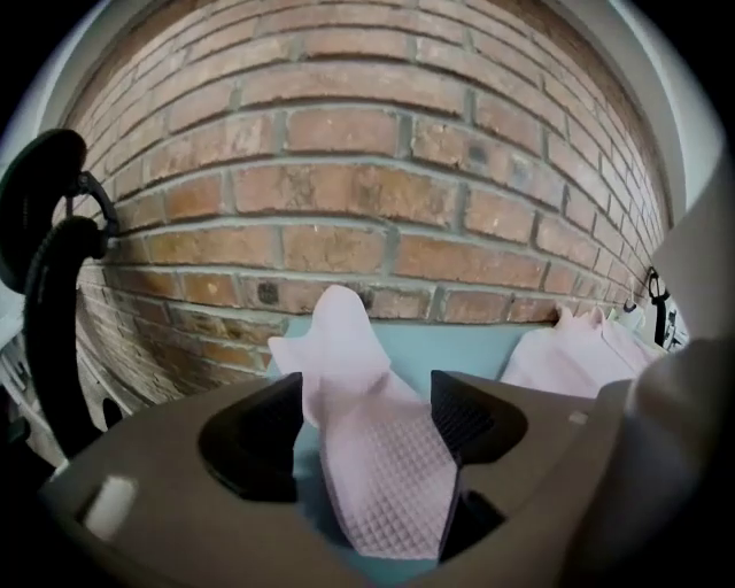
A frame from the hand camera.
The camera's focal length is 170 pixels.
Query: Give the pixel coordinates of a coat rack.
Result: No coat rack in view
